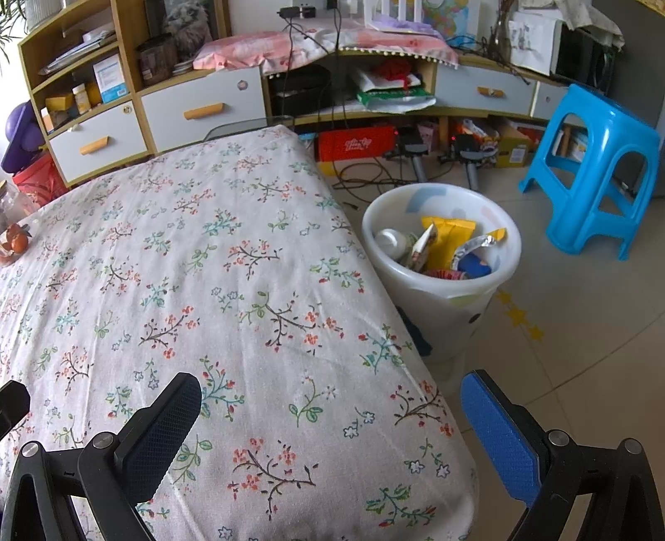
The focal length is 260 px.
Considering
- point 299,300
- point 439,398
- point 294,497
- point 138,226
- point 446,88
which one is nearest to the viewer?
point 294,497

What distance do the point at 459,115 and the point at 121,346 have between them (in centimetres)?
108.5

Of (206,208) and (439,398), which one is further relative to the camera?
(206,208)

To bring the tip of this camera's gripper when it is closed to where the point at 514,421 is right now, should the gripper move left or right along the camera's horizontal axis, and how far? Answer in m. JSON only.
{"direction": "right", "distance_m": 0.056}

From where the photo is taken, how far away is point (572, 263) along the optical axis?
60.5 centimetres

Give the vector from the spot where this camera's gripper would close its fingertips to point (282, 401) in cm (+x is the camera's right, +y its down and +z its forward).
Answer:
(-3.5, 5.0, 6.0)

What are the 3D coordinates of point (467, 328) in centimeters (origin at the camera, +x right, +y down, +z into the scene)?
(16.9, 5.9, 31.8)

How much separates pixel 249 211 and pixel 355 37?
718mm

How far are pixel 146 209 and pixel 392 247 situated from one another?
352mm

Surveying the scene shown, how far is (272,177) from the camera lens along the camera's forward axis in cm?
36.9

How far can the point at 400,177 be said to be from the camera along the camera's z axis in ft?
2.871

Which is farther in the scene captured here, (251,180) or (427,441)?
(251,180)

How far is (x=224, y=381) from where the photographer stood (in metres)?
0.201

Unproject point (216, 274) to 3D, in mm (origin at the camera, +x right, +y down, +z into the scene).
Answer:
(-117, -6, 279)

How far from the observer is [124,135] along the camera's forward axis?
2.176 ft

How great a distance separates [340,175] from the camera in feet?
2.945

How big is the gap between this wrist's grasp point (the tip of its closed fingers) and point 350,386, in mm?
78

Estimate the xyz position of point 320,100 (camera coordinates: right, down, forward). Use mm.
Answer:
(-29, -553, 752)

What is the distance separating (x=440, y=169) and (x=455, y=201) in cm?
64.6

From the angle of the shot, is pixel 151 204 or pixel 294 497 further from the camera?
pixel 151 204

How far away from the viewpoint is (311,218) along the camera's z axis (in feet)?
1.048

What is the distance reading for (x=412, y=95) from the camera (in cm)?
74.1

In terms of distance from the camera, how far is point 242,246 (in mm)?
301

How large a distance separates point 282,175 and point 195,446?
1.102 feet

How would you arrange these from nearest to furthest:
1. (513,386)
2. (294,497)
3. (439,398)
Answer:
(294,497), (439,398), (513,386)

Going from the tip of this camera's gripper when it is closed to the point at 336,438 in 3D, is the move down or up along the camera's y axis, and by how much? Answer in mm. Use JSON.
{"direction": "down", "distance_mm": 69}

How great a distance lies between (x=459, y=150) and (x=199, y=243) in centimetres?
83.2
